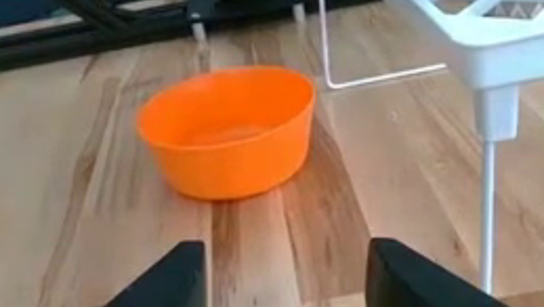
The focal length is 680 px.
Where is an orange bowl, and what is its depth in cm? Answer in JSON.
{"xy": [223, 127], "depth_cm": 50.5}
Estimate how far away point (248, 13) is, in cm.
72.6
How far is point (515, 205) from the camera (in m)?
0.37
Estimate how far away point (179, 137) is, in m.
0.49
